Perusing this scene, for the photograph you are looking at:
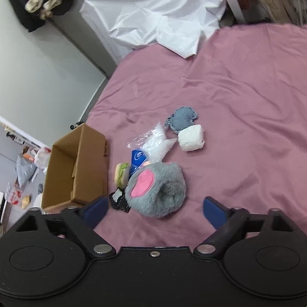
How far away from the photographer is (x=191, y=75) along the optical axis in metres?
0.401

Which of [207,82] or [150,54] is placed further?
[150,54]

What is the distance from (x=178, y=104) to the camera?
0.384 m

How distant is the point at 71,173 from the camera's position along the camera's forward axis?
488mm

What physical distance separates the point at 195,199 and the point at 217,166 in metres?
0.063

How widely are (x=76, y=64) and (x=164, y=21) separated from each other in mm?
1166

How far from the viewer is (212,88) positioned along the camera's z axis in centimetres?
35.1

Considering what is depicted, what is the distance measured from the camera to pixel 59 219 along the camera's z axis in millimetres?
75

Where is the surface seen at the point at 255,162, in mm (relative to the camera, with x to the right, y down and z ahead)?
(153, 13, 235)

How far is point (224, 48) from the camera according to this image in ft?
1.274

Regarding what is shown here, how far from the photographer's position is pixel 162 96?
43.0 cm

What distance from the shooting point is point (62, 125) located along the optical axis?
1.388 meters

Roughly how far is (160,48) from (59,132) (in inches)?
46.98

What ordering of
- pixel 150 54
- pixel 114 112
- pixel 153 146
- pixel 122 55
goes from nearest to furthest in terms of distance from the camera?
pixel 153 146 < pixel 114 112 < pixel 150 54 < pixel 122 55

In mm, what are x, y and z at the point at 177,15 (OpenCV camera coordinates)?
(93, -556, 546)

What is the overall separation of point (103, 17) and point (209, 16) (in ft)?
1.476

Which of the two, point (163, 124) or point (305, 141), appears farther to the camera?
point (163, 124)
